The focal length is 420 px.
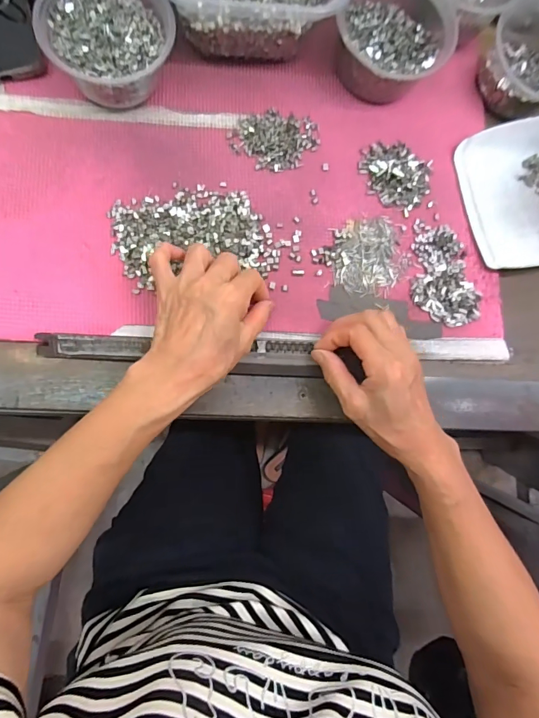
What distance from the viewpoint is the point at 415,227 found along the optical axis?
42.8 centimetres

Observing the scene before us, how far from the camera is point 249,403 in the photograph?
0.387 m

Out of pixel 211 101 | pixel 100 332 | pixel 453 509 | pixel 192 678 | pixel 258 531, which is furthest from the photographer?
pixel 258 531

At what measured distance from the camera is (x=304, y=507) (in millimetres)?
521

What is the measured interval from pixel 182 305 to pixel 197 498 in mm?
323

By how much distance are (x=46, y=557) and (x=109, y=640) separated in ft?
0.587

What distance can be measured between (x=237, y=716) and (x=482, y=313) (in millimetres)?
385

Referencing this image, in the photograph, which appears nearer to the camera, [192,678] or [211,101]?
[192,678]

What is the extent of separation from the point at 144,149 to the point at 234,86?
0.116 m

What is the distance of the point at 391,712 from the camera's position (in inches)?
10.31

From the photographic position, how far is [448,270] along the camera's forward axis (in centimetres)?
42.3

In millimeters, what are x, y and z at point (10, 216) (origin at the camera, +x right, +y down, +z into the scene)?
(-233, -128, 367)

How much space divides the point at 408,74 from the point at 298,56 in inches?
4.66

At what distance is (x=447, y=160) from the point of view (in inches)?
17.63

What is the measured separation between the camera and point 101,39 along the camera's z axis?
358 mm

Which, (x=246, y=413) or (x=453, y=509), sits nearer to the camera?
(x=453, y=509)

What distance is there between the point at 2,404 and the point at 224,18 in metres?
0.403

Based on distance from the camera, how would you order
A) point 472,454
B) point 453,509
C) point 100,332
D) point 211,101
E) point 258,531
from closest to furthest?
point 453,509, point 100,332, point 211,101, point 258,531, point 472,454

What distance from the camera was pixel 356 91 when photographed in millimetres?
434

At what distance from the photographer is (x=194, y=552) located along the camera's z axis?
50.2cm

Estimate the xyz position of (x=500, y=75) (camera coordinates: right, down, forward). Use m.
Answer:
(0.237, -0.293, 0.444)

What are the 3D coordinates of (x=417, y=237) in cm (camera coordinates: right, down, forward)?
(14.7, -12.1, 42.6)

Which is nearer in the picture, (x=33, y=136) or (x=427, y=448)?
(x=427, y=448)
